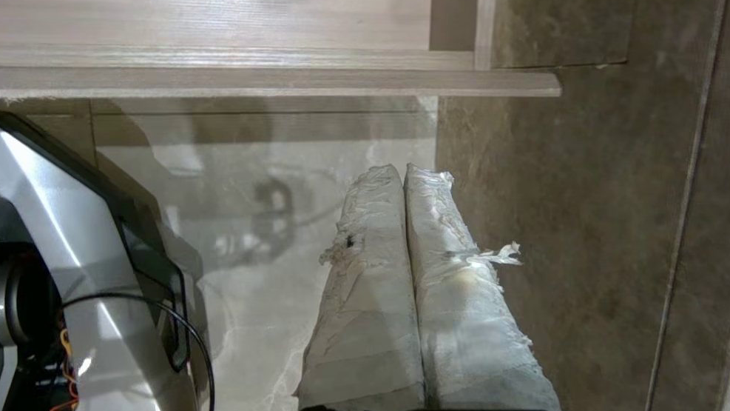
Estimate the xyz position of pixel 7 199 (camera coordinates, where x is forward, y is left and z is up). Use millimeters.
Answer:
(510, 390, 6)

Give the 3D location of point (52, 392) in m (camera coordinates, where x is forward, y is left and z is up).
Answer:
(0.724, 0.485, -0.290)

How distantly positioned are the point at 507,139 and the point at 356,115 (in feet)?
0.892

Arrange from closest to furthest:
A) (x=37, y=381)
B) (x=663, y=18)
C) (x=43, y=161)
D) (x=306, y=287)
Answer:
(x=663, y=18)
(x=43, y=161)
(x=37, y=381)
(x=306, y=287)

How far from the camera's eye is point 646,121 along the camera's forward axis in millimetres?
417

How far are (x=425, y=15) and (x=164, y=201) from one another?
1.691 ft

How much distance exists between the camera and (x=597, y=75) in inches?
18.67

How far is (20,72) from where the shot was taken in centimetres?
31.5

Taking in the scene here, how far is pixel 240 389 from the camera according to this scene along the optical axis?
92.5cm

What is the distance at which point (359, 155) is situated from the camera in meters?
0.833

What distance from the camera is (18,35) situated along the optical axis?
460mm

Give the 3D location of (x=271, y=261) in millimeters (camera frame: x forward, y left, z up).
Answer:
(870, 173, -103)

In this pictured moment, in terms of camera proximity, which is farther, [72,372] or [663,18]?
[72,372]

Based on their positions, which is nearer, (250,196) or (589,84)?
(589,84)

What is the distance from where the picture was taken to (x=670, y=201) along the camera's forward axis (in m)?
0.397

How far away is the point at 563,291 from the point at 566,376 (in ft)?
0.330

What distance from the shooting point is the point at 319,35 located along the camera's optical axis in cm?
53.2

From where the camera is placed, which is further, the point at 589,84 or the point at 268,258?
the point at 268,258

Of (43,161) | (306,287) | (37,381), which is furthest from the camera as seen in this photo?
(306,287)

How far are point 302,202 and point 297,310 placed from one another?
0.222 meters

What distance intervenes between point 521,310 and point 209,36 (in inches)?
20.22

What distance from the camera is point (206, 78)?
0.340m

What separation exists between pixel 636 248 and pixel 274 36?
42.2cm
